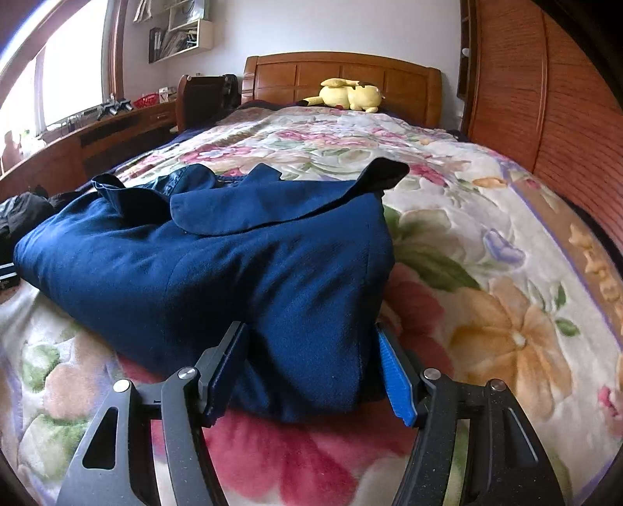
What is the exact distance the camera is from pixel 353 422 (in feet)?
0.389

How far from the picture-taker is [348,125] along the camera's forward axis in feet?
3.259

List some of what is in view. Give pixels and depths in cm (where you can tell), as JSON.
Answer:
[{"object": "floral blanket", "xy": [487, 311], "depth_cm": 17.7}, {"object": "folded blue garment", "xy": [234, 253], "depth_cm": 12.1}, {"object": "black garment", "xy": [23, 218]}, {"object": "yellow plush toy", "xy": [351, 95], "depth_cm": 111.9}]

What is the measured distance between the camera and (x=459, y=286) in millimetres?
204

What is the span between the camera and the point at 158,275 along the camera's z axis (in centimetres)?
11.9

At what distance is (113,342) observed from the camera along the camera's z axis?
0.123 metres

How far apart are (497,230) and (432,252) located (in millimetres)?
180

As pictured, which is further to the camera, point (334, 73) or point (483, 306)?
point (334, 73)

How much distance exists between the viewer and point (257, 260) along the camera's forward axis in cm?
12.0

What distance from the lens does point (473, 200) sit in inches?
15.07

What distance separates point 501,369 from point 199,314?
0.218 meters

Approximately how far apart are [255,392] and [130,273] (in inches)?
4.24

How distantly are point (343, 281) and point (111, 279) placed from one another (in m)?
0.150

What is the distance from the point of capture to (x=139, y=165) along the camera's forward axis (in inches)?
23.43

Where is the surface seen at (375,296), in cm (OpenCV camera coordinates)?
(3.0, 1.6, 11.0)

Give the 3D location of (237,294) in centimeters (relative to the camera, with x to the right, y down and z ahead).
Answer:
(-3.7, 1.6, 11.6)

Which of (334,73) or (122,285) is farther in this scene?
(334,73)

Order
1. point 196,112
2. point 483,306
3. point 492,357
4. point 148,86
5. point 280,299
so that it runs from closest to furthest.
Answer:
point 280,299 < point 492,357 < point 483,306 < point 196,112 < point 148,86
